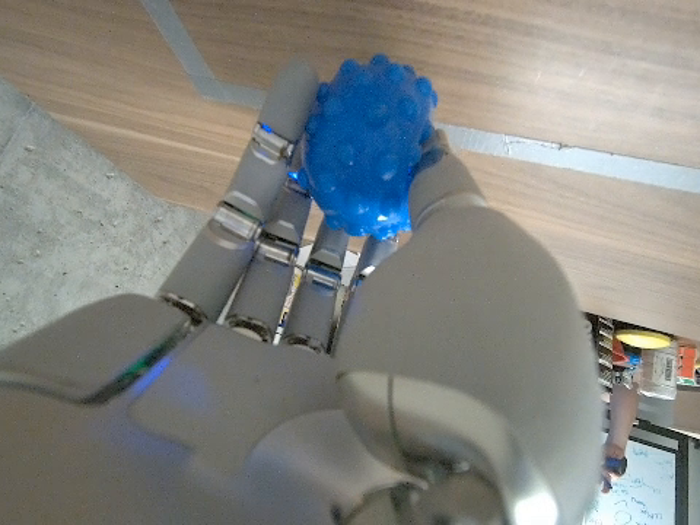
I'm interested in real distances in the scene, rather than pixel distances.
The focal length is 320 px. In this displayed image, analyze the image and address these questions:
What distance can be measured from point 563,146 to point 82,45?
312 millimetres

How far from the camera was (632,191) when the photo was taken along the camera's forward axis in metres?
0.193

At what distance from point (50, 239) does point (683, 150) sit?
0.547 meters

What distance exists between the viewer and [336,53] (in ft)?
0.556

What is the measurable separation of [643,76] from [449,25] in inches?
3.29

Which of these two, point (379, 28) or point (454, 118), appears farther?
point (454, 118)

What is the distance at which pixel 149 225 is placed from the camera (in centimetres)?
50.3

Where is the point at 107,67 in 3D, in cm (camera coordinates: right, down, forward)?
(-17.2, -12.8, 23.9)

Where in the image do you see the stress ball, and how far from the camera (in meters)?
(368,143), 0.105 meters

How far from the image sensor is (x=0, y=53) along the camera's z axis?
10.44 inches

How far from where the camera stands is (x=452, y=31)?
14.1cm

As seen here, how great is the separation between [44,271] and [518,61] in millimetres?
488

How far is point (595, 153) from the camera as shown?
175 mm

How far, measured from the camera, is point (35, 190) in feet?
1.153

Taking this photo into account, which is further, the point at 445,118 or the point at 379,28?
the point at 445,118

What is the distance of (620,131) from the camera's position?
0.523 feet

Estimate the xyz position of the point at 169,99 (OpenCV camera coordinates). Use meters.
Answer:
(-0.136, -0.114, 0.253)

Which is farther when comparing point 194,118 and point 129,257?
point 129,257
